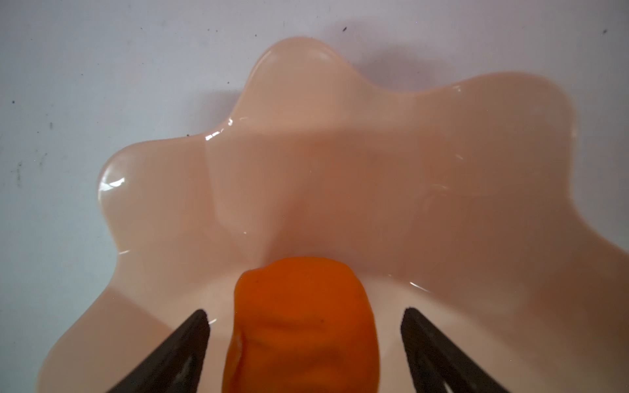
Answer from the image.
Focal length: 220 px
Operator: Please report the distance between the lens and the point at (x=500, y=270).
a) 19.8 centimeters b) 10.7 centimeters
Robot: b
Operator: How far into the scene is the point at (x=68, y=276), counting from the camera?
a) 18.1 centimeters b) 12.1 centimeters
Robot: a
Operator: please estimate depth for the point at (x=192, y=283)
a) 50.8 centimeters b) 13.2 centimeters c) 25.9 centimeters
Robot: b
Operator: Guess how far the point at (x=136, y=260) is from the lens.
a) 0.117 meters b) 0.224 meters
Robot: a
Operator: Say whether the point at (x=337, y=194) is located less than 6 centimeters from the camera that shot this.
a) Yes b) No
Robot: b
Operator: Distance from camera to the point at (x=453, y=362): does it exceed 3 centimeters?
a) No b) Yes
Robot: b
